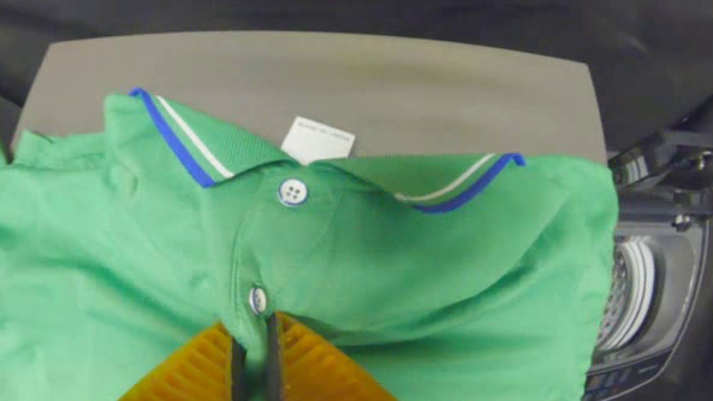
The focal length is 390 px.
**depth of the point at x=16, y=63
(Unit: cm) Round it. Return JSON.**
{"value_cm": 59}

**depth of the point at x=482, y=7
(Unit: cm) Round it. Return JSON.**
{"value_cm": 57}

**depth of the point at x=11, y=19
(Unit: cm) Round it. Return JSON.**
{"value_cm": 45}

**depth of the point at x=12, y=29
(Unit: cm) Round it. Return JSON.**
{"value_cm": 48}

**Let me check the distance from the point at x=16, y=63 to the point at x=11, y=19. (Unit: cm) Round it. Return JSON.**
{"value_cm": 19}

